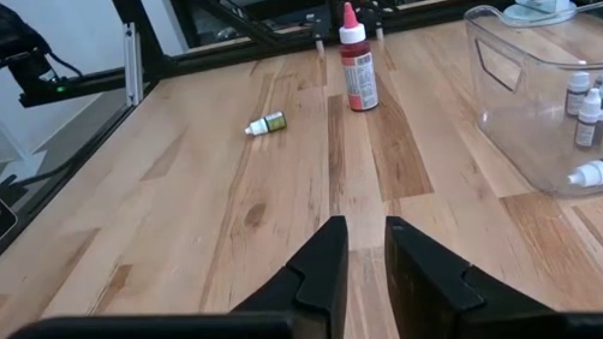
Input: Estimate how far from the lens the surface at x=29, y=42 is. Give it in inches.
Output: 29.6 inches
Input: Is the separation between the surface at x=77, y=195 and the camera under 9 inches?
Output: no
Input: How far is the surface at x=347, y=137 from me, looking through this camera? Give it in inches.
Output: 16.4 inches
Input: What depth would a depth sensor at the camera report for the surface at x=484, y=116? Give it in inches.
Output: 14.7 inches
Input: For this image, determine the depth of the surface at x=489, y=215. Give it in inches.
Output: 10.9 inches
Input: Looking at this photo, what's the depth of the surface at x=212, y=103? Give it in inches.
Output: 23.6 inches
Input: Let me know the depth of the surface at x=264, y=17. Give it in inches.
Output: 39.6 inches
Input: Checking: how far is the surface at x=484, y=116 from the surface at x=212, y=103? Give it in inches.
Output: 15.4 inches
